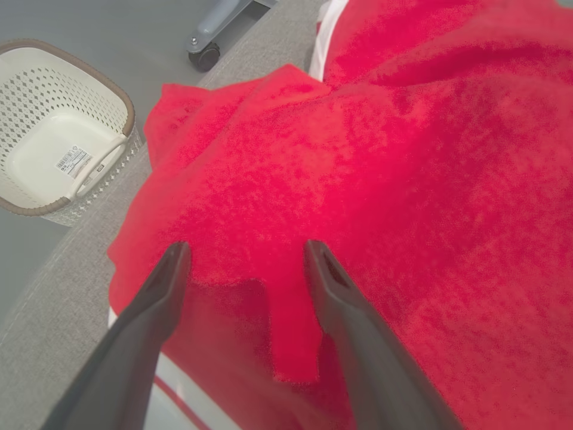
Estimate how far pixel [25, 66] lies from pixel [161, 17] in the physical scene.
around 0.328 metres
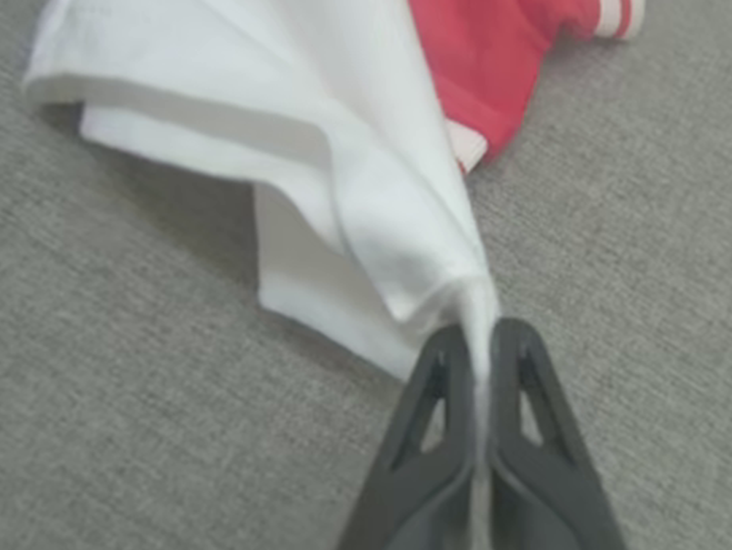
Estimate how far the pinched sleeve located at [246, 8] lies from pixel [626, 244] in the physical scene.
around 0.081 metres
